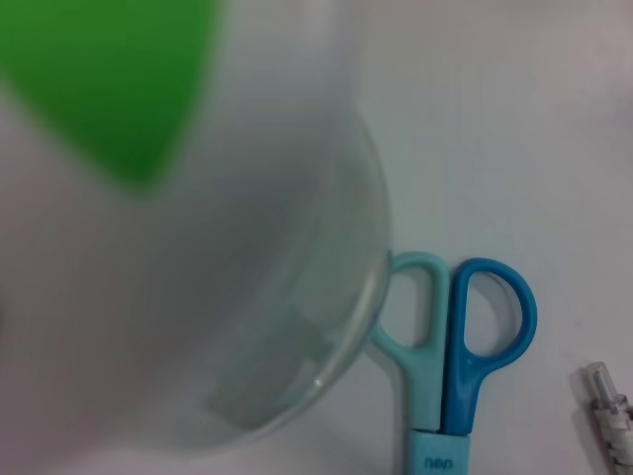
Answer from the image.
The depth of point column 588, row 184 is 20 centimetres.
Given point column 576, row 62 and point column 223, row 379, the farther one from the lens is point column 576, row 62.
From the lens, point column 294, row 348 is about 18 centimetres away.
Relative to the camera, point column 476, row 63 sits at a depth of 21 centimetres.
